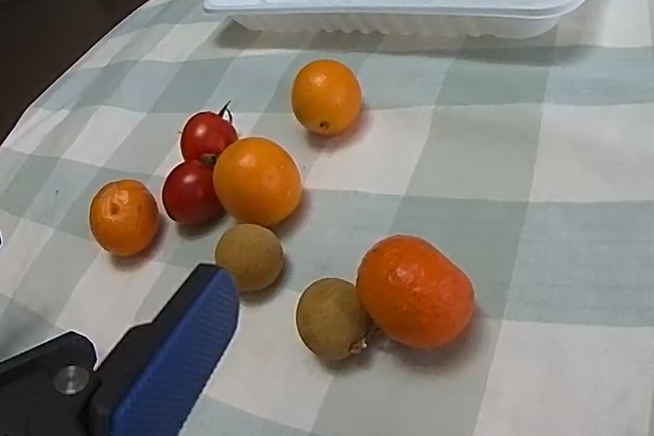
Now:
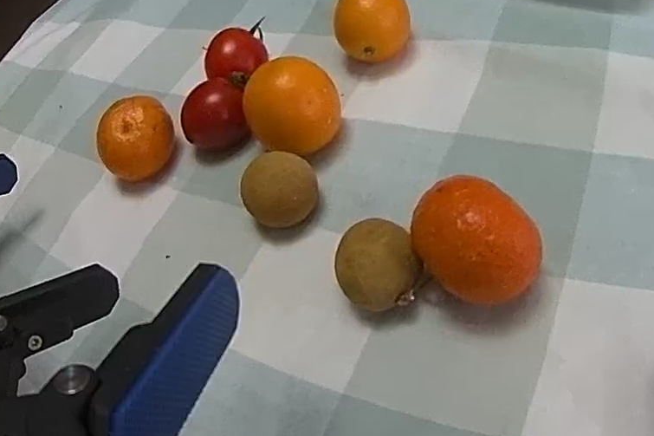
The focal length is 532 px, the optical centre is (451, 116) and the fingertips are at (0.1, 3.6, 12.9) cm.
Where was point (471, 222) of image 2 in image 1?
[400, 277]
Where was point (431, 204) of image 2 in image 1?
[368, 263]
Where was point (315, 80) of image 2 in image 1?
[274, 157]
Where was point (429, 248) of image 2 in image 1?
[369, 302]
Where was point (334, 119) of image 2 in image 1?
[295, 191]
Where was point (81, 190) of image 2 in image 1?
[80, 267]
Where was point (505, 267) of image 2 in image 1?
[433, 315]
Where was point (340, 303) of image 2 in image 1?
[305, 354]
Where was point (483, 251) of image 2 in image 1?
[412, 302]
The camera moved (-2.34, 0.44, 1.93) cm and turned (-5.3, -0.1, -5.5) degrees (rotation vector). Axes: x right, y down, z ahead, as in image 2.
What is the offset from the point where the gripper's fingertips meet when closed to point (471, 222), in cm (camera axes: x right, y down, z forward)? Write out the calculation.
In image 1: (400, 277)
Lens distortion: small
Without the rotation = (400, 277) rotated by (5.3, 0.1, 5.5) degrees = (390, 219)
Shift in x = 390 - 471 = -81 px
Pixels from centre = 390 - 451 = -61 px
Depth = (focal length * move right - pixels from centre * move ahead) / shift = (532 * (-2.34) - (-61) * 1.93) / (-81) = (-1244.88 - (-117.73)) / (-81) = -1127.15 / (-81) = 13.9 cm
Right of the camera = (x - centre x) * depth / focal length = (471 - 451) * 13.9 / 532 = 0.5 cm
Down from the camera = (y - centre y) * depth / focal length = (222 - 116) * 13.9 / 532 = 2.8 cm
Offset = (right, down, depth) - fingertips = (0.5, 2.8, 13.9) - (0.1, 3.6, 12.9) = (0.4, -0.8, 1.0) cm
Would the fingertips close on that exact spot? maybe
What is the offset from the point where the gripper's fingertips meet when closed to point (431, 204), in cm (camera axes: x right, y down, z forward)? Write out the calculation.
In image 1: (368, 263)
Lens distortion: small
Without the rotation = (368, 263) rotated by (5.3, 0.1, 5.5) degrees = (360, 203)
Shift in x = 360 - 431 = -71 px
Pixels from centre = 360 - 451 = -91 px
Depth = (focal length * move right - pixels from centre * move ahead) / shift = (532 * (-2.34) - (-91) * 1.93) / (-71) = (-1244.88 - (-175.63)) / (-71) = -1069.25 / (-71) = 15.1 cm
Right of the camera = (x - centre x) * depth / focal length = (431 - 451) * 15.1 / 532 = -0.6 cm
Down from the camera = (y - centre y) * depth / focal length = (204 - 116) * 15.1 / 532 = 2.5 cm
Offset = (right, down, depth) - fingertips = (-0.6, 2.5, 15.1) - (0.1, 3.6, 12.9) = (-0.7, -1.1, 2.2) cm
Would the fingertips close on that exact spot? no
